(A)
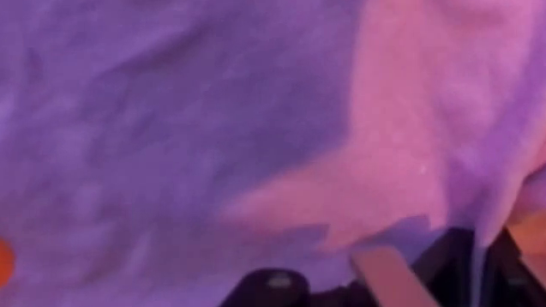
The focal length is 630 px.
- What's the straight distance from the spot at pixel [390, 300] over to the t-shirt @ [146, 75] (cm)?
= 6.5
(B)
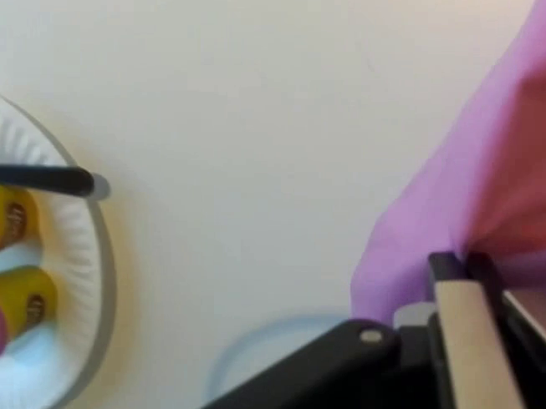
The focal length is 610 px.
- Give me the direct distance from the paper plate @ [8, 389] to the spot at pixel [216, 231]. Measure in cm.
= 18.2
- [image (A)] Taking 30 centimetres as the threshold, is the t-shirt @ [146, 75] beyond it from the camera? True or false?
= false
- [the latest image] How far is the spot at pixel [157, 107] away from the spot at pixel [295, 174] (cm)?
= 8.5
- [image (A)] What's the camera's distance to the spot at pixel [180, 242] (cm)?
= 14.4
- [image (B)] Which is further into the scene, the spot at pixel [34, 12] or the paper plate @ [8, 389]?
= paper plate @ [8, 389]
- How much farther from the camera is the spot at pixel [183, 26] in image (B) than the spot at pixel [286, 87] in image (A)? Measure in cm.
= 19.2
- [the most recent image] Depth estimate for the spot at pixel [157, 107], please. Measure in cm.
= 34.6
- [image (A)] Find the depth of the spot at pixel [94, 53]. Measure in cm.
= 12.6
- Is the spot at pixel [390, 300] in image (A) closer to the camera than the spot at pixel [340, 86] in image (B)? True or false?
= true
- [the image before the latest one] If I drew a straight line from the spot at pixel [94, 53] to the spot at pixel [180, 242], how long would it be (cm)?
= 4.5
